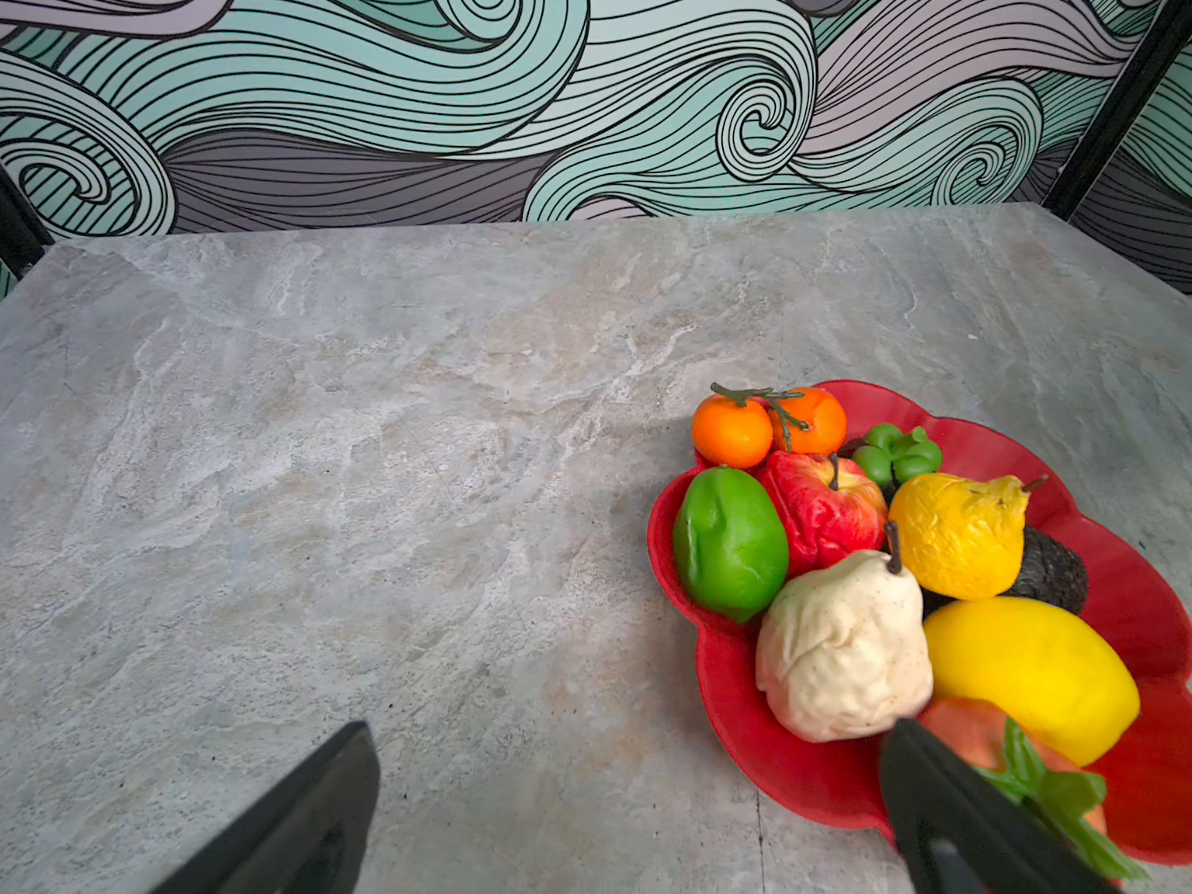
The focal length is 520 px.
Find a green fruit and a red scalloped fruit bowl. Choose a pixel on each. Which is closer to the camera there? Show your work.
Green fruit: pixel (730, 546), depth ≈ 22.9 cm
Red scalloped fruit bowl: pixel (1170, 782), depth ≈ 20.7 cm
Comparison: 20.7 < 22.9
Answer: red scalloped fruit bowl
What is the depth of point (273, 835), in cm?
6.7
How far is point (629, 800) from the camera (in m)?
0.225
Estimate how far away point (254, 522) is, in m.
0.300
